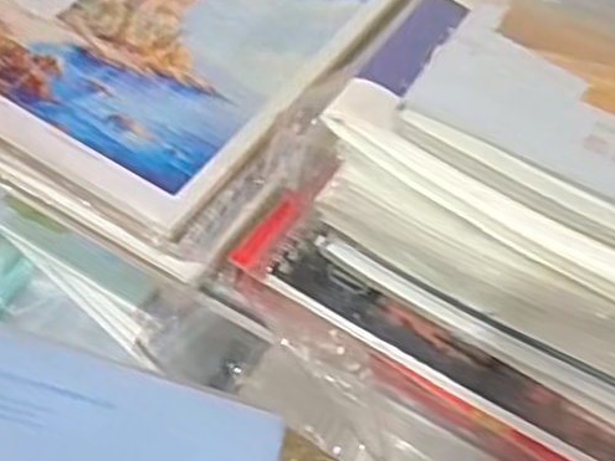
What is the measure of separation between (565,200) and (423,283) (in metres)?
0.08

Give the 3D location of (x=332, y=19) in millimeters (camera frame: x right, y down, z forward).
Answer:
(13, -122, 508)

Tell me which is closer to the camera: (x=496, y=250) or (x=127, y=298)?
(x=496, y=250)

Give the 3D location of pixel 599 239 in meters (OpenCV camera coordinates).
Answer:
(0.103, 0.003, 0.326)

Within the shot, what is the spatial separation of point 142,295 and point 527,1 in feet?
1.09

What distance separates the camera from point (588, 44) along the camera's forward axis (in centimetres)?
35.0

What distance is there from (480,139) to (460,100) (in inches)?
0.65

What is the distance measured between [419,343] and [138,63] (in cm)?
21.3

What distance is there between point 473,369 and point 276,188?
139 mm

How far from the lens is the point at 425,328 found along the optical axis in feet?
1.31

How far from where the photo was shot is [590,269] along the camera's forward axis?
0.34 meters

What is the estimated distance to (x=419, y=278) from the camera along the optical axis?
0.38m

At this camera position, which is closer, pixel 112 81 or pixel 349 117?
pixel 349 117

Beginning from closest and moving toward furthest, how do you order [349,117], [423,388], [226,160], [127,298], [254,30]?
1. [349,117]
2. [423,388]
3. [226,160]
4. [254,30]
5. [127,298]

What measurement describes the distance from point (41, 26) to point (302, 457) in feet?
1.01

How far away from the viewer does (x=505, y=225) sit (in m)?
0.34

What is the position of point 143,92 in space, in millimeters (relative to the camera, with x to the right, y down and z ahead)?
(-88, -73, 454)

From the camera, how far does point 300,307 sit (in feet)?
1.33

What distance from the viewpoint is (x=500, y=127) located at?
12.62 inches

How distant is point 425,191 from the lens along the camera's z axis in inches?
13.79

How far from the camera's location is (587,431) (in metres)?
0.38

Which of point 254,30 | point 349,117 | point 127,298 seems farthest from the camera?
point 127,298
